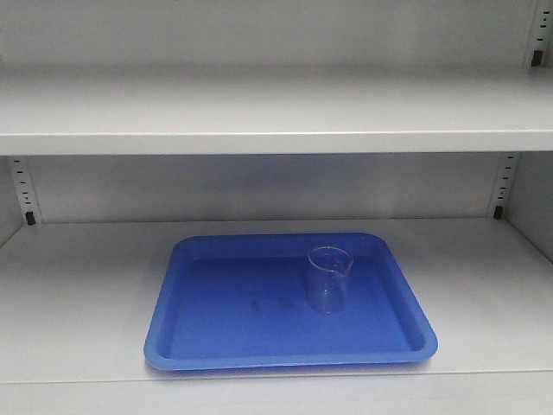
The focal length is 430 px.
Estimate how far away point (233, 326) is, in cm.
54.3
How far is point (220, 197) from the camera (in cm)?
78.9
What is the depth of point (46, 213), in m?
0.785
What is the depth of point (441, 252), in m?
0.713
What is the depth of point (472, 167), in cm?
78.1
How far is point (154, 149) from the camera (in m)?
0.360
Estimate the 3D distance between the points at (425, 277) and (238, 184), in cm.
35.9
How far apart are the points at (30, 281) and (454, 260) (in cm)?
65.5
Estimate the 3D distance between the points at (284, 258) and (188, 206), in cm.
22.5
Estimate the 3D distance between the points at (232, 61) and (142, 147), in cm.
37.5
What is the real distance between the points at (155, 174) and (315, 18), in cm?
37.6
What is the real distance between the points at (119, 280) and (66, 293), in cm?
7.3
